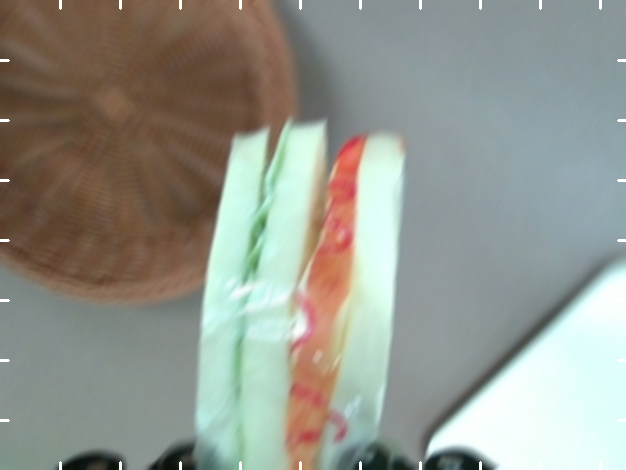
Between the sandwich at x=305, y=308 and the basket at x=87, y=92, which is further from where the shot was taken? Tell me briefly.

The basket is the farther one.

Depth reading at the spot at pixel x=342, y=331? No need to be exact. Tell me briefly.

I'd estimate 112 mm.

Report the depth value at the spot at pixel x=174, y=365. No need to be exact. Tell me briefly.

Depth: 487 mm.

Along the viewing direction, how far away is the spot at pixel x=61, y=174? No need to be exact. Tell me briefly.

441 mm.

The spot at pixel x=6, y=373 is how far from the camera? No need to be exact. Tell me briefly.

It's roughly 518 mm from the lens.

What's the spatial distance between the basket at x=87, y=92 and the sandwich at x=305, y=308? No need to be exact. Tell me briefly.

Around 374 mm, point to point.

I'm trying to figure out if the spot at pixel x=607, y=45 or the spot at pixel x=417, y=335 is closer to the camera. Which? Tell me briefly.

The spot at pixel x=607, y=45, it seems.

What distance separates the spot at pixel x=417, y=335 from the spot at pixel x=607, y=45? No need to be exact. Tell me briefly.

Best guess: 269 mm.

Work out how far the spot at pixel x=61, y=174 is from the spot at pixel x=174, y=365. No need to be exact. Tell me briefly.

That's roughly 190 mm.

